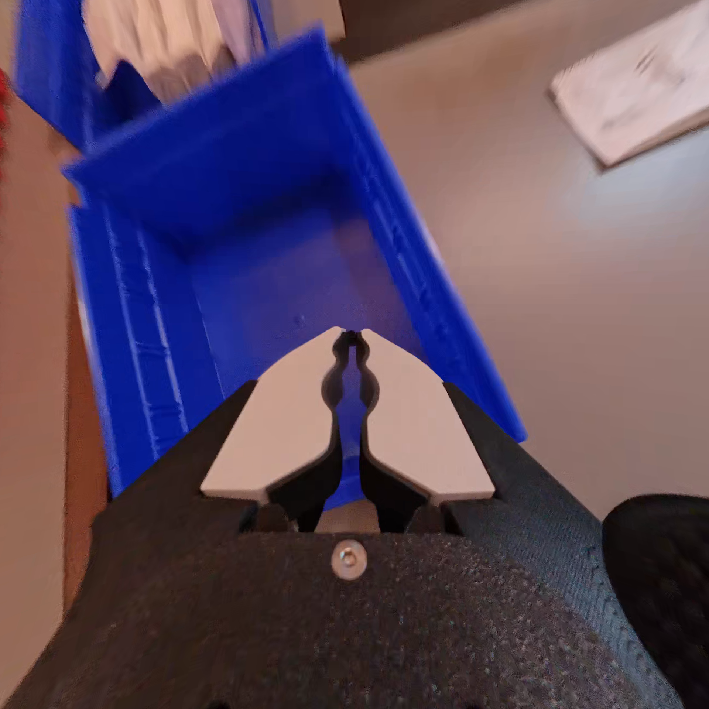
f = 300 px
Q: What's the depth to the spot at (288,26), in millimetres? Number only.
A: 332
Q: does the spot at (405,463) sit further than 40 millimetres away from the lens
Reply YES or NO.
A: YES
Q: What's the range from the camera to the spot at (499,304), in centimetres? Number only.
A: 24.2
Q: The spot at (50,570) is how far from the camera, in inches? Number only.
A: 8.3
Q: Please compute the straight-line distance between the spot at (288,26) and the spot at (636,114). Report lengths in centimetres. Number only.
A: 35.9
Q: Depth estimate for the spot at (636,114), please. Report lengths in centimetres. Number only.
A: 23.9
